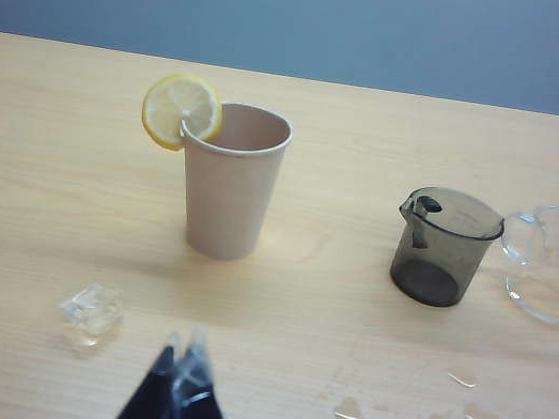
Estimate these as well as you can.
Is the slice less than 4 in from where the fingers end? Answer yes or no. no
